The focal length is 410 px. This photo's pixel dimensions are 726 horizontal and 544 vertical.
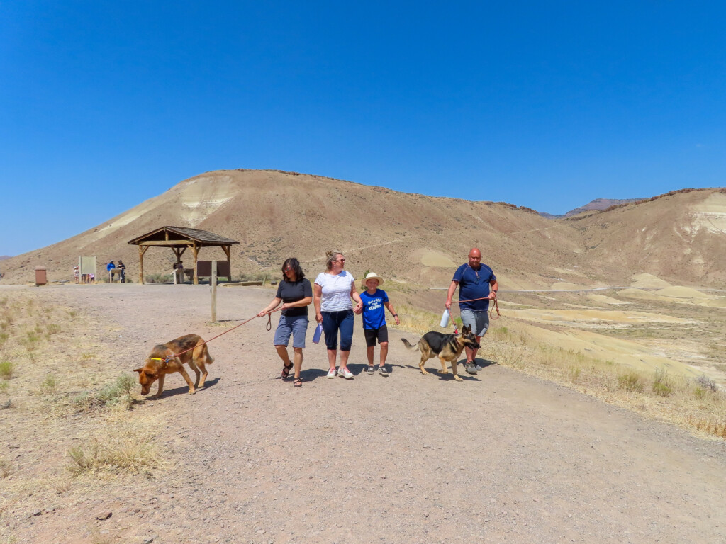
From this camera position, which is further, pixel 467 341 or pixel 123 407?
pixel 467 341

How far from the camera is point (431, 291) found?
111 feet

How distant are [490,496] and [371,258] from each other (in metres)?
51.9

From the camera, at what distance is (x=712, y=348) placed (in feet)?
62.8

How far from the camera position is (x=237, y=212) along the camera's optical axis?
2635 inches

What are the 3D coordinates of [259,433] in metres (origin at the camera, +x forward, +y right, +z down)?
(4.65, -1.17, 1.83)

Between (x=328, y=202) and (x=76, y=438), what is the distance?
7090 centimetres

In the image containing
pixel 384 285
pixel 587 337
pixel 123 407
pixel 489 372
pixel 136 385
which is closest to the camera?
pixel 123 407

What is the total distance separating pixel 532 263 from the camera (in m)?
65.7

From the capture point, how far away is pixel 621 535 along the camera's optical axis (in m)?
3.13

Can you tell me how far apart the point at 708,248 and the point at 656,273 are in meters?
11.6

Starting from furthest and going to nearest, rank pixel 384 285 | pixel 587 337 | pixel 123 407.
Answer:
pixel 384 285 > pixel 587 337 > pixel 123 407

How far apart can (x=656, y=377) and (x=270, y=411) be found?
28.3ft

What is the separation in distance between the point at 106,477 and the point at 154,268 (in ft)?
172

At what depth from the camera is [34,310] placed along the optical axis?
13.4 meters

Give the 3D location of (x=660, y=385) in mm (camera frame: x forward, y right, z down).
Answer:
(8062, 5828, 2230)

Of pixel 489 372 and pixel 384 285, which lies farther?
pixel 384 285

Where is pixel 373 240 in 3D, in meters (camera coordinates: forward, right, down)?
(63.03, 1.68, -4.83)

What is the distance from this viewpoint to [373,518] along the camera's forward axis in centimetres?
318

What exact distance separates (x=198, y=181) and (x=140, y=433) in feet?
268

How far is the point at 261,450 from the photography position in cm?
425

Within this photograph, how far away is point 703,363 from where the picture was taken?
16.2 metres
